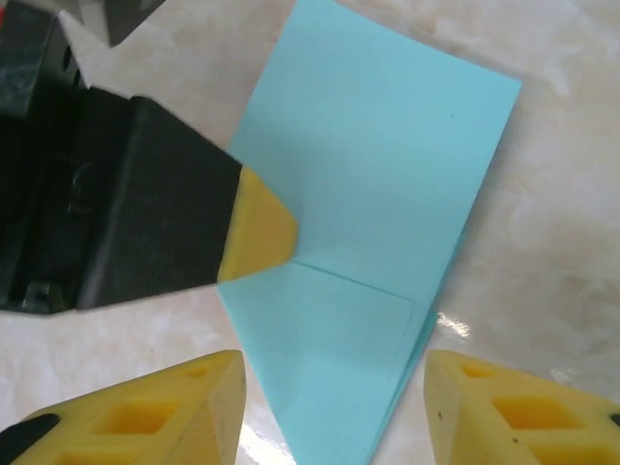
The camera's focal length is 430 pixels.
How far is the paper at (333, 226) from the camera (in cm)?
19.5
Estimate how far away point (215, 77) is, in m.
0.248
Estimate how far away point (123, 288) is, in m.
0.104
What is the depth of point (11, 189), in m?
0.088
